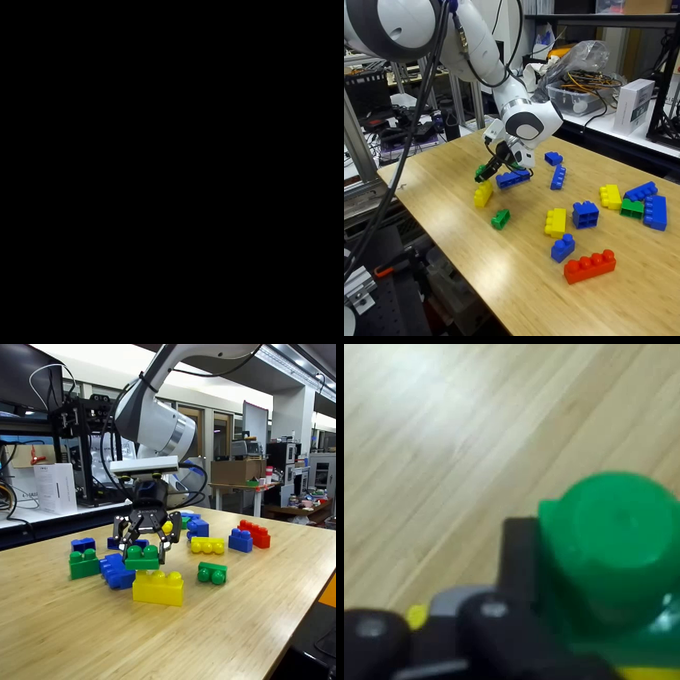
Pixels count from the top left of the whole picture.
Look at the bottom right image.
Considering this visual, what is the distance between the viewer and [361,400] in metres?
0.29

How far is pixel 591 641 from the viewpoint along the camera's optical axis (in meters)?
0.15

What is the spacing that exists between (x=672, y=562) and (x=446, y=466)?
15.3 cm

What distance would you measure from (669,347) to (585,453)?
0.184 feet

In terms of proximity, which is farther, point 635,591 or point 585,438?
point 585,438

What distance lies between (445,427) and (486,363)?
0.03m

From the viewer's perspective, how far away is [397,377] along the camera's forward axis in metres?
0.29

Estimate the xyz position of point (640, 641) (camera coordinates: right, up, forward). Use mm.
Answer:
(24, -24, 146)

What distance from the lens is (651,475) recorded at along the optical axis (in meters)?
0.26

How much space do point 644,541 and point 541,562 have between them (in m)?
0.02

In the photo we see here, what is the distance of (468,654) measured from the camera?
0.12m

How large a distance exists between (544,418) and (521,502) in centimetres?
3.5

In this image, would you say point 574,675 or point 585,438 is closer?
point 574,675

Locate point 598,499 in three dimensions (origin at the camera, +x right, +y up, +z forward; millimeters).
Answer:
(16, 2, 139)

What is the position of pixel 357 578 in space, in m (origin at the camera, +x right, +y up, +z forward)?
(-0.052, -0.022, 0.261)

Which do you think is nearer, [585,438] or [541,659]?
[541,659]

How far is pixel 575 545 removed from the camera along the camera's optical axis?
0.441ft

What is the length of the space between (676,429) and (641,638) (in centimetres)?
14.1

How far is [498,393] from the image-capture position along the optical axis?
28.6 cm

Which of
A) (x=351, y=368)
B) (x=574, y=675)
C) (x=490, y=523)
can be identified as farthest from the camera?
(x=351, y=368)

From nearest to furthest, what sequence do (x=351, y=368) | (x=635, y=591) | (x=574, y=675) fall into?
(x=574, y=675), (x=635, y=591), (x=351, y=368)

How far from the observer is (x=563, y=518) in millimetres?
139

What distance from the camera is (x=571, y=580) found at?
137 mm
